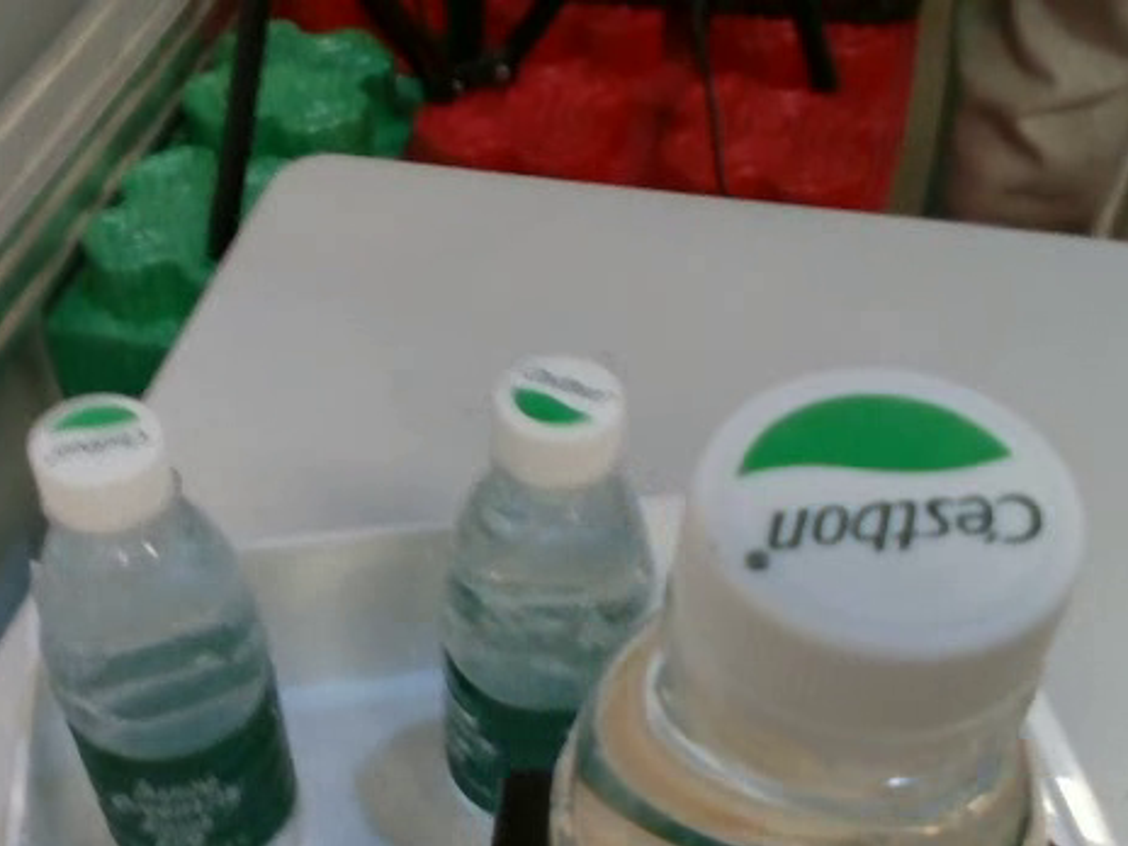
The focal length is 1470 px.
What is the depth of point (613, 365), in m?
0.651
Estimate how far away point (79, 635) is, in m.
0.368
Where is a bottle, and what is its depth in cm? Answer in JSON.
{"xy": [149, 625], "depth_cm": 36.9}
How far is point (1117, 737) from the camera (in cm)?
51.2
